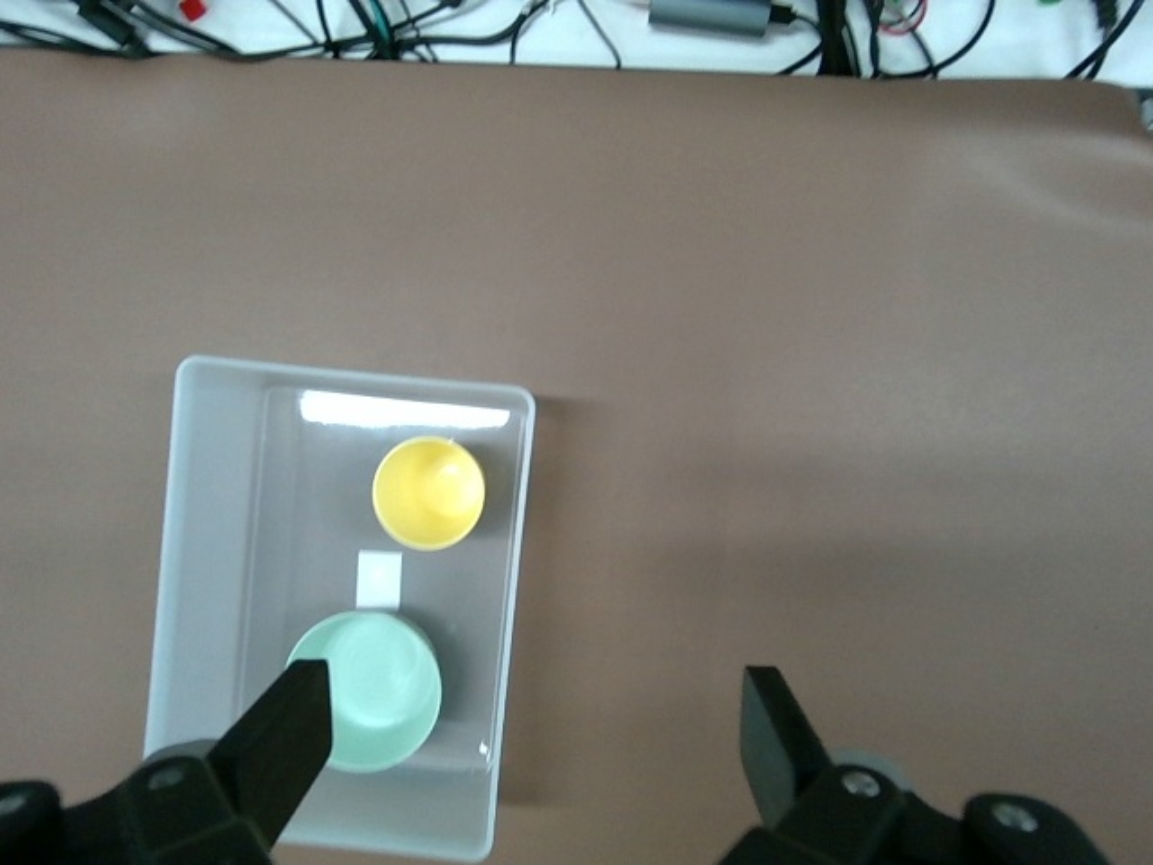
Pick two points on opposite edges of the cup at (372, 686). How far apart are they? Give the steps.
Actual span ≈ 12.2 cm
Endpoints: (344, 613), (401, 761)
Apparent span = √((401 − 344)² + (761 − 613)²) = 159 px
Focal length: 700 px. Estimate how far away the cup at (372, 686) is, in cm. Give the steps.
Distance from the camera = focal length × actual span / apparent span = 700 × 12.2 / 159 = 53.7 cm
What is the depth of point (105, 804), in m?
0.104
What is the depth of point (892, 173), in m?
0.560
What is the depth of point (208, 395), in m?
0.491
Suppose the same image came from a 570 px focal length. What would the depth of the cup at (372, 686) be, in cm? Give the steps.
Distance from the camera = focal length × actual span / apparent span = 570 × 12.2 / 159 = 43.7 cm
